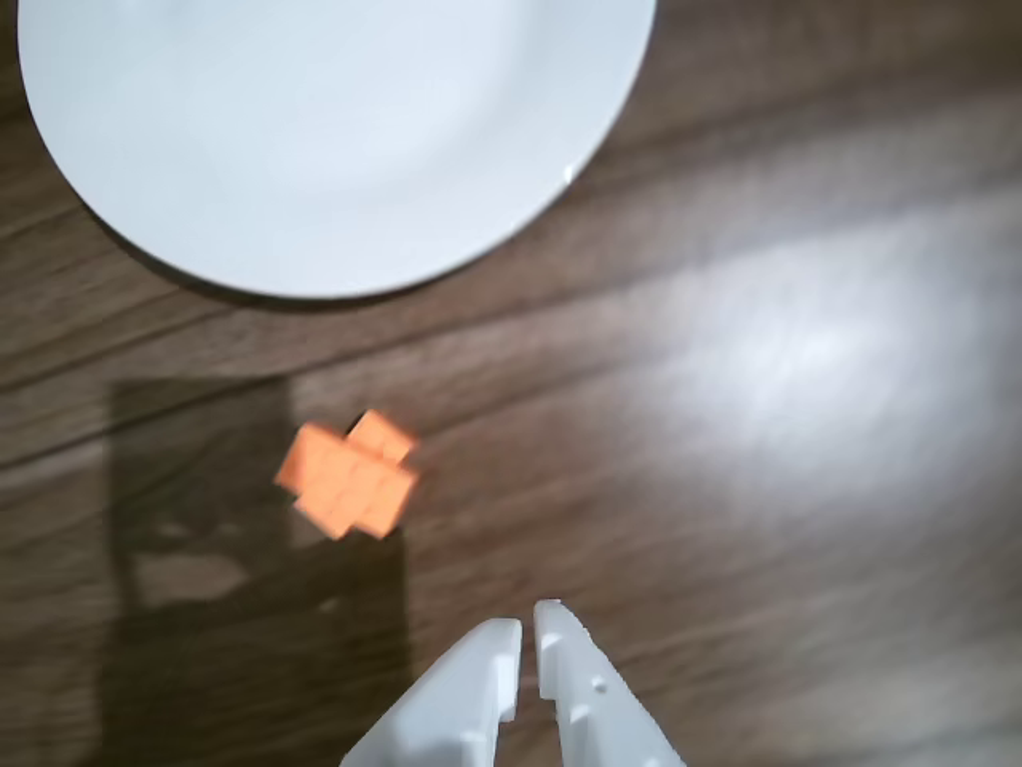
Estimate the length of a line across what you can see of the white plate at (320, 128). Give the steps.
Physical size ≈ 16.3 cm
Edge pixels: (48, 151), (594, 151)
Size in the image = 594 - 48 = 546 px
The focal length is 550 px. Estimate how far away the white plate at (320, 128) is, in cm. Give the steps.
Distance = focal length * physical size / size in the image = 550 * 16.3 / 546 = 16.4 cm
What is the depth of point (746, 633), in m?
0.157
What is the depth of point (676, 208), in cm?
17.0
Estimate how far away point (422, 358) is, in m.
0.175
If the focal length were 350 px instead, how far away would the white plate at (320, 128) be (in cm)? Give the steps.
Distance = focal length * physical size / size in the image = 350 * 16.3 / 546 = 10.4 cm
